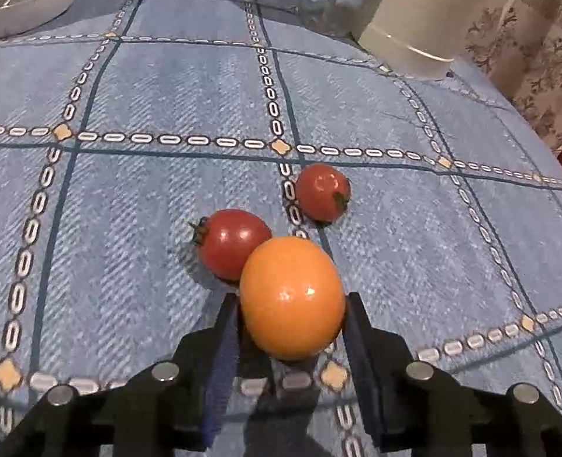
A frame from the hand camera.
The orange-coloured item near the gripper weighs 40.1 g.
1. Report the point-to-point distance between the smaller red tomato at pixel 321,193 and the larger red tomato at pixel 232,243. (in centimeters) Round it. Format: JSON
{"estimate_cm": 6}
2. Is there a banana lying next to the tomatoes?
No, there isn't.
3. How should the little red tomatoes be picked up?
Grip them gently, since squeezing too hard could split their skin.
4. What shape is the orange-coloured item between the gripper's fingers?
It is round, like a ball.
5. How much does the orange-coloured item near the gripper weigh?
It weighs 40.1 g.
